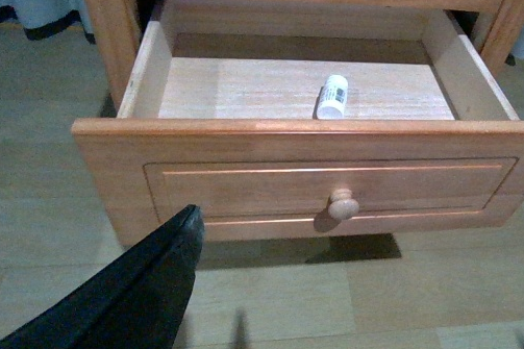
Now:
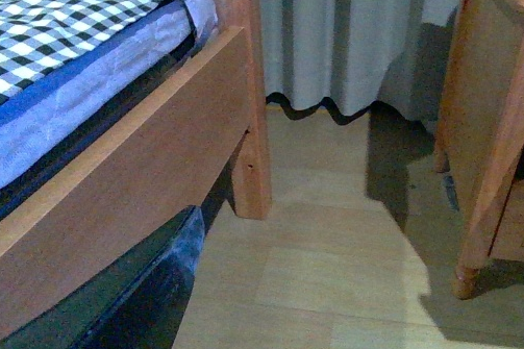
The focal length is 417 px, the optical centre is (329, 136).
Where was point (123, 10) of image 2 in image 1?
out of view
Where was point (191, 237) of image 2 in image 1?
on the gripper
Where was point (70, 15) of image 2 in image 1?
out of view
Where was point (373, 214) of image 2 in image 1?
hidden
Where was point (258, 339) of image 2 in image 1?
hidden
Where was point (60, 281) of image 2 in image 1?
out of view
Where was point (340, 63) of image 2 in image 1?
out of view
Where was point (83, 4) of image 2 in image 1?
out of view
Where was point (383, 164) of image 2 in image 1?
hidden
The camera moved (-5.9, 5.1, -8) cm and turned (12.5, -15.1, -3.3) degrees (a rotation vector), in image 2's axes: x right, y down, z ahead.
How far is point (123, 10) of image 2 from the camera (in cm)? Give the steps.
Same point in image 1: out of view, so can't triangulate
Depth by eye ≈ 37.0 cm
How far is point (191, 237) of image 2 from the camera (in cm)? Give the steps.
Same point in image 1: it moves with the camera, so can't triangulate
Depth by eye ≈ 9.3 cm
